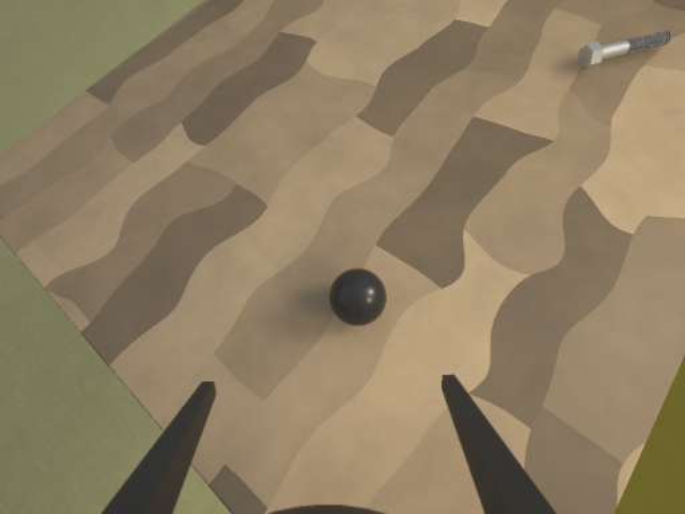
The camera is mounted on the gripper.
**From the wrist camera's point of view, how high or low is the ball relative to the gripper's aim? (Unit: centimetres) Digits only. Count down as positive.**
-0.3

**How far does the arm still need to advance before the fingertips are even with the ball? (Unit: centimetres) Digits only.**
7.4

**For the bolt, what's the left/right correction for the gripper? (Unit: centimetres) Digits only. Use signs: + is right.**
26.1

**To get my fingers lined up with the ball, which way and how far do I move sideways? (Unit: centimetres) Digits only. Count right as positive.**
1.7

